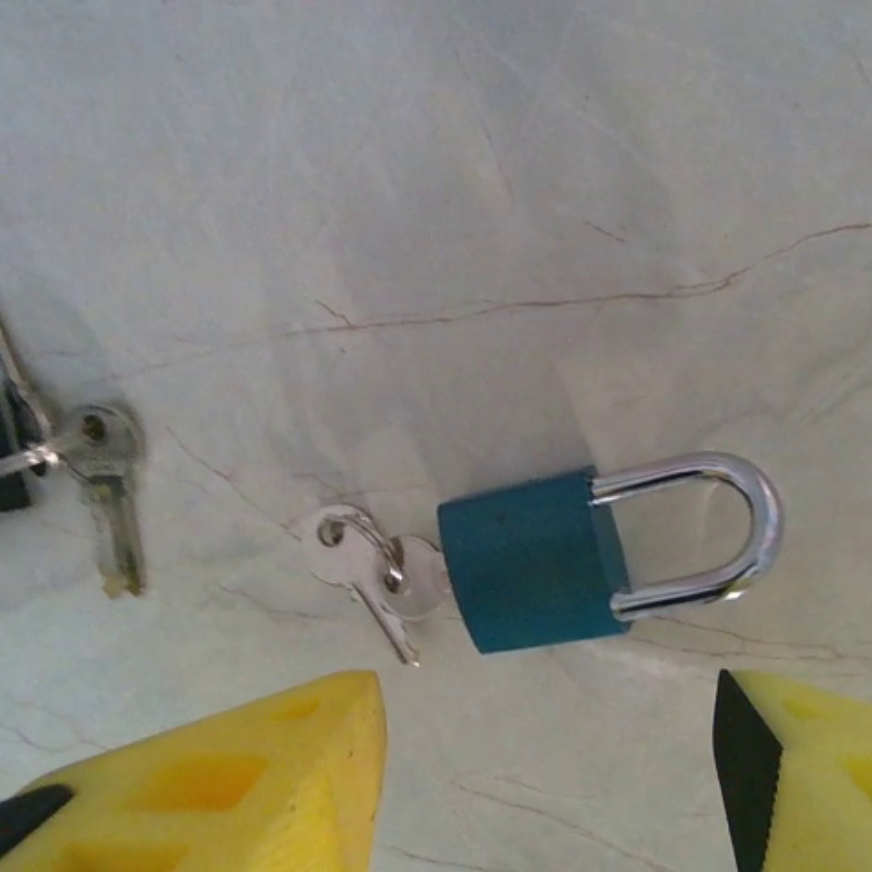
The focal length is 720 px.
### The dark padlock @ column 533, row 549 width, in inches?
roughly 0.9 in

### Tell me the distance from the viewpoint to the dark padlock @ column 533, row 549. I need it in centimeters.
10.4 cm, roughly.

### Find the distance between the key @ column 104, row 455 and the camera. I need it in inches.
About 5.4 in.

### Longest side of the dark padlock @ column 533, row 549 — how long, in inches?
2.0 in.

